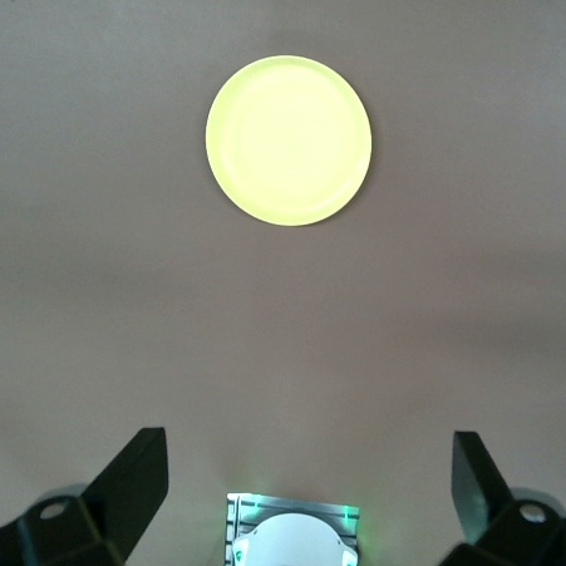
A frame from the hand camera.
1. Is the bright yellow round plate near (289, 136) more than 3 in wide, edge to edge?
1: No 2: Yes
2
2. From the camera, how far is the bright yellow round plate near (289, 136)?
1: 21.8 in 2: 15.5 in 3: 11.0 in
1
